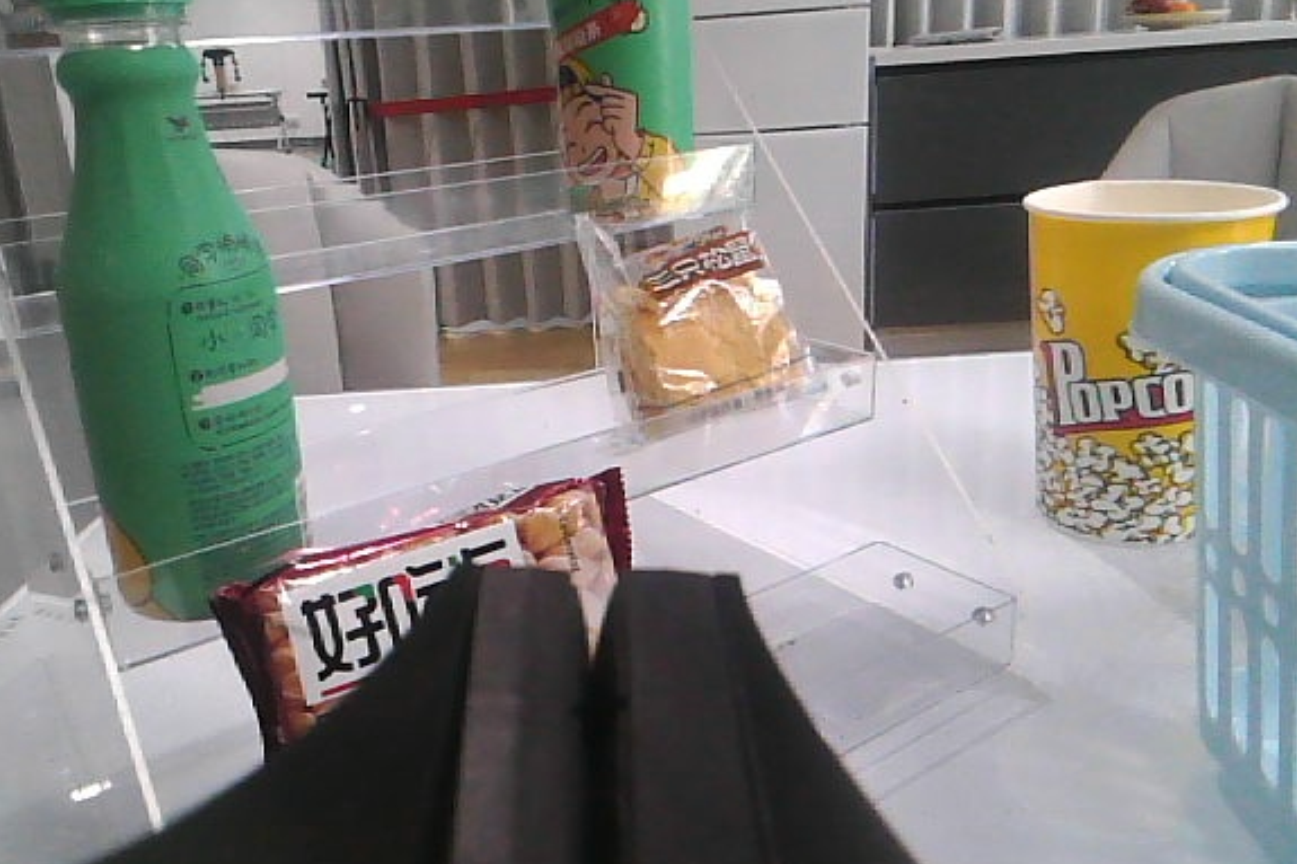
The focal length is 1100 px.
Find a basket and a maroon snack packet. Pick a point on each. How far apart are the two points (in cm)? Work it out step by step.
Basket: at (1250, 562), depth ≈ 35.3 cm
Maroon snack packet: at (343, 614), depth ≈ 33.5 cm
Gap across the image ≈ 28.4 cm
Depth gap = 35.3 - 33.5 = 1.8 cm
Straight-line distance = sqrt(gap across the image^2 + depth gap^2) = sqrt(28.4^2 + 1.8^2) = 28.5 cm
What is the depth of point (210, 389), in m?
0.35
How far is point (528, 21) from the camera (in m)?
0.54
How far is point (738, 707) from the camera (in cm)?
9.0
